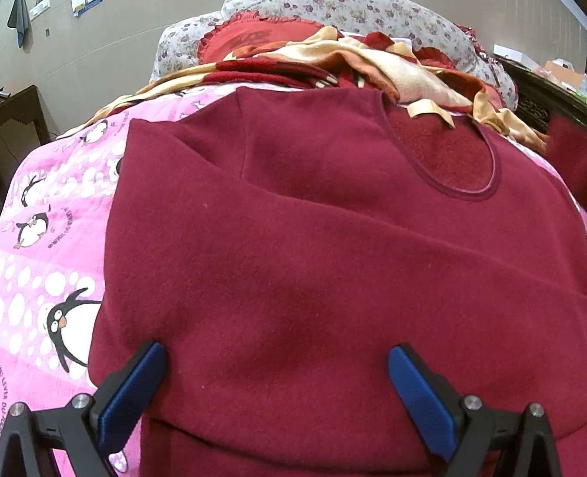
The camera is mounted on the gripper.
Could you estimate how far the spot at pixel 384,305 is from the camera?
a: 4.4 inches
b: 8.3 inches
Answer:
a
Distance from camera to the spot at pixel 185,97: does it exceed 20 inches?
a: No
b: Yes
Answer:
a
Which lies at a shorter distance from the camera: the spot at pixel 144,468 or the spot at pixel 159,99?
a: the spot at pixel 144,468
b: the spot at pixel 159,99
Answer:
a
